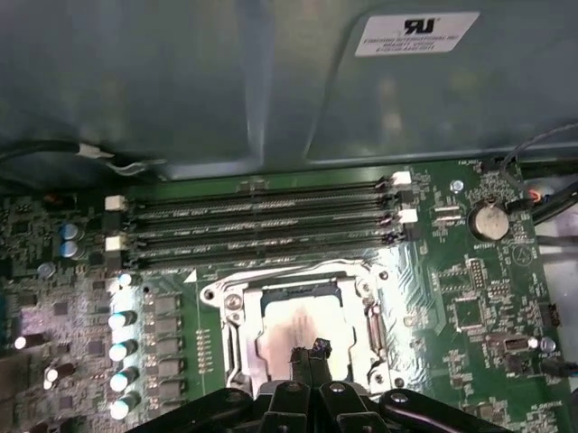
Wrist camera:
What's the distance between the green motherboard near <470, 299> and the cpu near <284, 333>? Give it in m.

0.107 m

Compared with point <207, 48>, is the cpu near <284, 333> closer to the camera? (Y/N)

N

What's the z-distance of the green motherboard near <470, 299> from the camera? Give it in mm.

201 mm

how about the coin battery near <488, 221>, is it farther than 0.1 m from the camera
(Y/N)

Y

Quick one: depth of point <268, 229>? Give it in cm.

19.5 cm

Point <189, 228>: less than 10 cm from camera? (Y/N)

N

